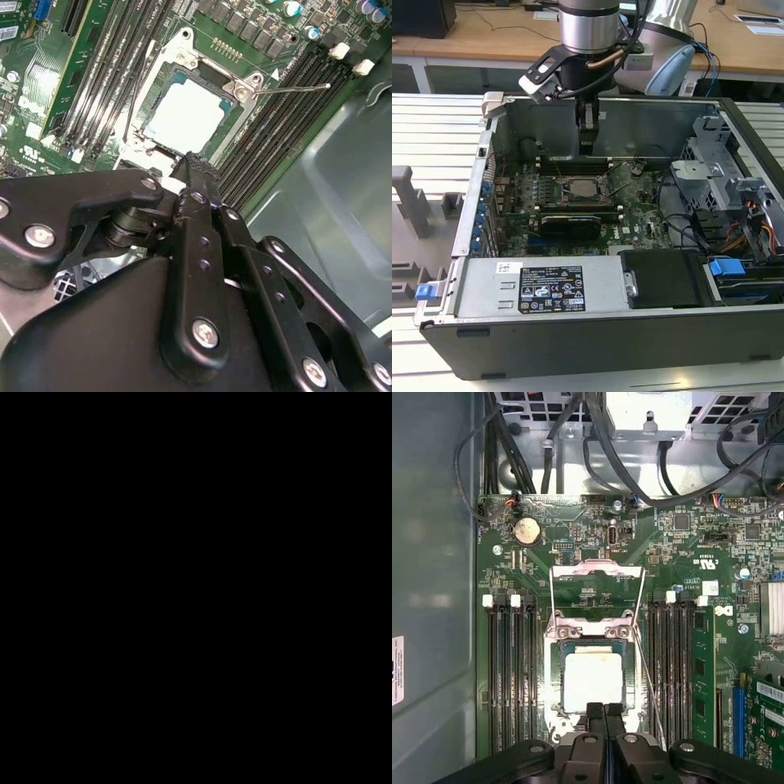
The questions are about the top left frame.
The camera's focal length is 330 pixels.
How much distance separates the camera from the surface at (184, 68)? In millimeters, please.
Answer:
Looks like 216 millimeters.
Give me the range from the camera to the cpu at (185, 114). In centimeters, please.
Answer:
It's about 22.8 centimeters away.
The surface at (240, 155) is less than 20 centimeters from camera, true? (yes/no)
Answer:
No
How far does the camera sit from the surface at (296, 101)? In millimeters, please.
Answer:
Around 231 millimeters.
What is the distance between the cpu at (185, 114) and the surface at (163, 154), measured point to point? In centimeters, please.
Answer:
About 3.7 centimeters, straight-line.
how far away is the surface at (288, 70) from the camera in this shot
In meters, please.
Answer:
Maybe 0.222 meters.
